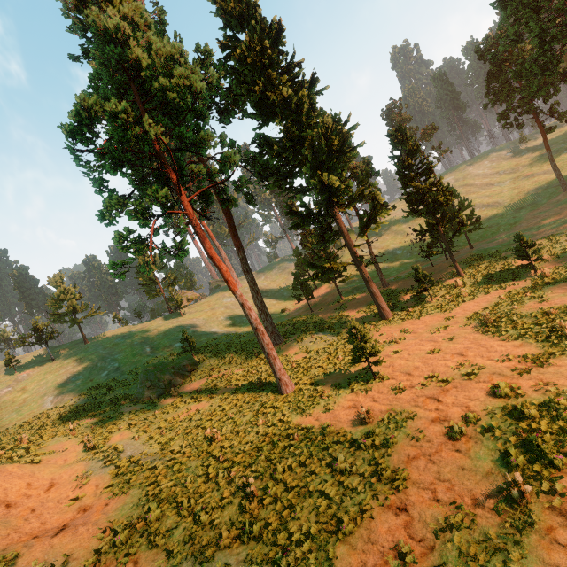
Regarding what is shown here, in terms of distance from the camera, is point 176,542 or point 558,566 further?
point 176,542

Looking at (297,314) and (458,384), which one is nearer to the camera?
(458,384)

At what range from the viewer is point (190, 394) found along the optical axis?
22672 mm

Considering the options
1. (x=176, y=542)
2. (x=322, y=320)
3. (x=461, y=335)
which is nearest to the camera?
(x=176, y=542)

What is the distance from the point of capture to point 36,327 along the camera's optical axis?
44125mm

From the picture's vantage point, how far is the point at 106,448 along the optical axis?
16000 millimetres

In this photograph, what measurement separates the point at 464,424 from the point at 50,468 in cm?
2012

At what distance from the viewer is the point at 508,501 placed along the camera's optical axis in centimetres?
741

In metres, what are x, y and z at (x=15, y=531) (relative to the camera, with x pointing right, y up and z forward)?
(-10.13, -9.36, 10.72)

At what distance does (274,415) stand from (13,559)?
10661mm

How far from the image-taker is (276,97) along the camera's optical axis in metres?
23.0

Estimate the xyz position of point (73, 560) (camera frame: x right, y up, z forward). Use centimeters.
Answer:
(-692, -910, 932)

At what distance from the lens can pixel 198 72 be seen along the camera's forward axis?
19078mm

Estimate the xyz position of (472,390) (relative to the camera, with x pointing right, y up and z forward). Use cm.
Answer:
(816, -460, 1223)

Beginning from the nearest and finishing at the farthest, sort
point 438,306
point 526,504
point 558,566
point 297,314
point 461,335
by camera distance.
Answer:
point 558,566, point 526,504, point 461,335, point 438,306, point 297,314

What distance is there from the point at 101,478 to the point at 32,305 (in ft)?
270

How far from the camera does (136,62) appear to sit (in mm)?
18344

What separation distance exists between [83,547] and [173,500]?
2936 mm

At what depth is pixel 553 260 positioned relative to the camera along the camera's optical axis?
2389 centimetres

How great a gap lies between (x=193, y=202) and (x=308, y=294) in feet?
67.8

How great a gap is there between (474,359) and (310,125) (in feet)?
69.5

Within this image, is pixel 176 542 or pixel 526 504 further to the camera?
pixel 176 542

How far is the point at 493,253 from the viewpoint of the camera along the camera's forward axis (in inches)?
1230
